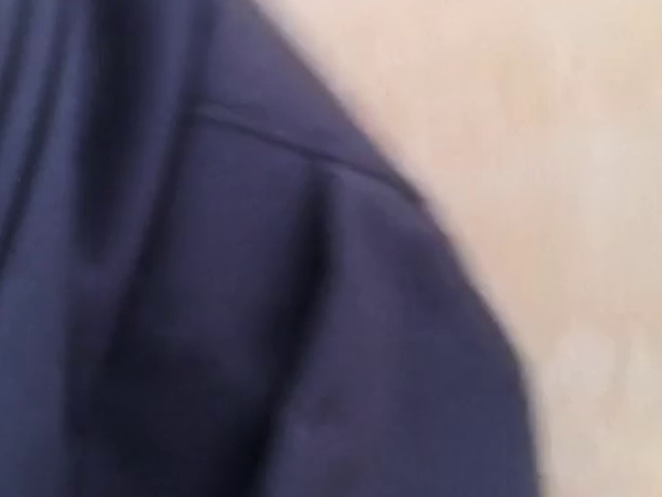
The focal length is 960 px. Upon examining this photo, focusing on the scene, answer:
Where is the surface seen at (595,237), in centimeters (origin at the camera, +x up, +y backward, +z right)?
(0.2, -20.2, 5.6)

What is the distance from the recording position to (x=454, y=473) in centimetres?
19.5

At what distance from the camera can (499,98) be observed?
0.718ft

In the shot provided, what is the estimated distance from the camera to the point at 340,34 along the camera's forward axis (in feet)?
0.79

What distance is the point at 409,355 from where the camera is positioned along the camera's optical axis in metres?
0.20

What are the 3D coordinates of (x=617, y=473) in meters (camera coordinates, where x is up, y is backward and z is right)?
(-0.045, -0.187, 0.057)

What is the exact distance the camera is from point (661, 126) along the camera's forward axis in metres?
0.20

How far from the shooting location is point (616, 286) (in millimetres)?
197

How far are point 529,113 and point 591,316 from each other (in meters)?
0.05

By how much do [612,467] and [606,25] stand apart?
9.8cm

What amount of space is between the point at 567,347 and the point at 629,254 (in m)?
0.02

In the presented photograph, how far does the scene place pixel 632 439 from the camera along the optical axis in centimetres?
18.8

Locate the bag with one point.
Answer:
[104, 329]

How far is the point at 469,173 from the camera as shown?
216 mm
